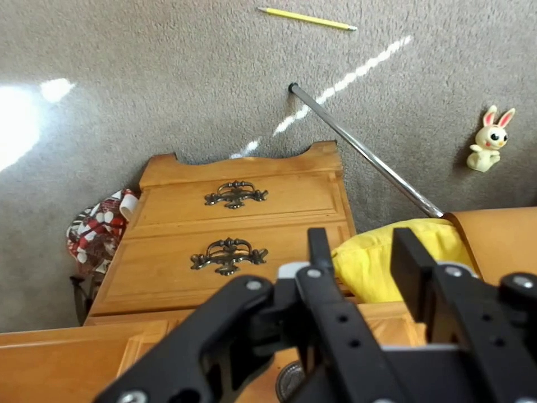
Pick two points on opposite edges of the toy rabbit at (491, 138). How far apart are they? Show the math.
Actual span ~ 5.5 cm
Opposite edges: (477, 132), (505, 144)
Apparent span = sqrt((505 - 477)**2 + (144 - 132)**2) = 30 px
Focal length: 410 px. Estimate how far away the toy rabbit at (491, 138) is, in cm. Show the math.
Depth = focal length * actual span / apparent span = 410 * 5.5 / 30 = 75.2 cm
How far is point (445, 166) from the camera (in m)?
0.826
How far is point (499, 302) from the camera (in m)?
0.115
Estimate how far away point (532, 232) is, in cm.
38.3
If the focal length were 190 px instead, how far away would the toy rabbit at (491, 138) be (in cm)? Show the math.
Depth = focal length * actual span / apparent span = 190 * 5.5 / 30 = 34.8 cm
